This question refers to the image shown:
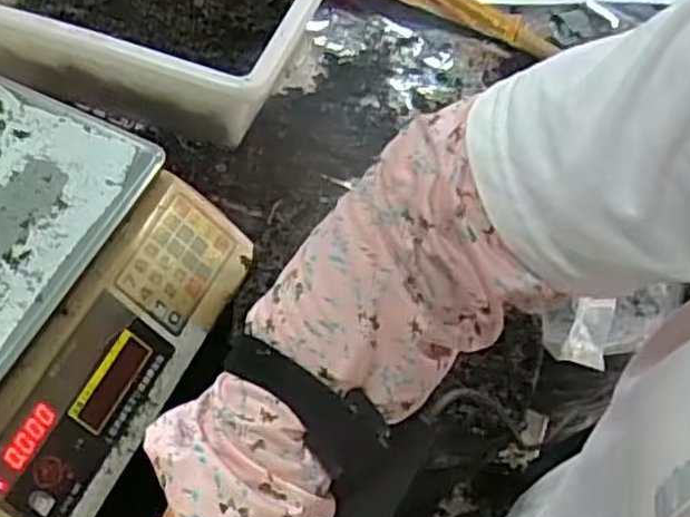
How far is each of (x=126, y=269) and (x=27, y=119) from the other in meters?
0.170

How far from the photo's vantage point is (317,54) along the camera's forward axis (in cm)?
91.4

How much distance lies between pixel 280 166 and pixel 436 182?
0.469 m

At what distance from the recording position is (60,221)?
1.987 ft

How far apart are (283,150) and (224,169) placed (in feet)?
0.214

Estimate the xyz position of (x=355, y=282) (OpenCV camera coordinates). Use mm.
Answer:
(4, 10, 340)

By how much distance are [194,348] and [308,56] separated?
0.406 m

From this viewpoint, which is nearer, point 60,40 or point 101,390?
point 101,390

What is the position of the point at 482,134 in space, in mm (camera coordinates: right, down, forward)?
(54, -50, 324)

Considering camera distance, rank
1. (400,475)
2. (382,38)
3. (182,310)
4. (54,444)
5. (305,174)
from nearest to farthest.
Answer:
(400,475), (54,444), (182,310), (305,174), (382,38)

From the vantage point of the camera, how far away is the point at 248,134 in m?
0.781

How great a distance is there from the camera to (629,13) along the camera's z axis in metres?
1.013

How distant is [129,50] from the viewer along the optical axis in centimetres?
69.4

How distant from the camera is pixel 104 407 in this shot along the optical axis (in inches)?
23.92

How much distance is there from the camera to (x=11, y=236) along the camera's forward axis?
0.595 m

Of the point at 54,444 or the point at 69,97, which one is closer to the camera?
the point at 54,444

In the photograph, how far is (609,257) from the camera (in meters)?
0.305

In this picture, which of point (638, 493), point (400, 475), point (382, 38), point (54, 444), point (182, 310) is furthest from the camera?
point (382, 38)

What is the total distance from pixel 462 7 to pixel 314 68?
220 mm

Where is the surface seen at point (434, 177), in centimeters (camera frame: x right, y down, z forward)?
(3.6, -3.4, 33.2)

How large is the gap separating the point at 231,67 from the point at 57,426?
1.373 feet

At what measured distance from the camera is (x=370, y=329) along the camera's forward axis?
339 mm
